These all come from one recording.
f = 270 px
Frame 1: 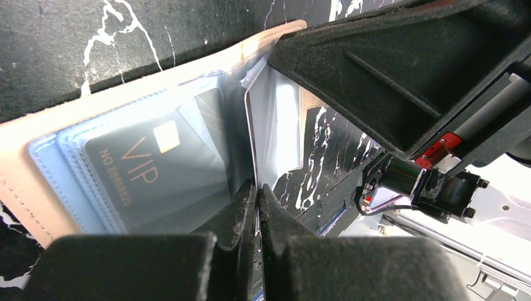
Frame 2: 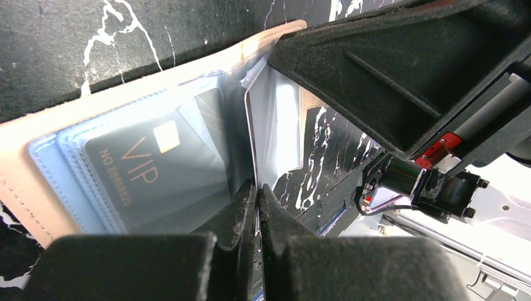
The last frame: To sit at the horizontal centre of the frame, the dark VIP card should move right.
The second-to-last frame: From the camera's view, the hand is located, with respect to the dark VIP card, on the right.
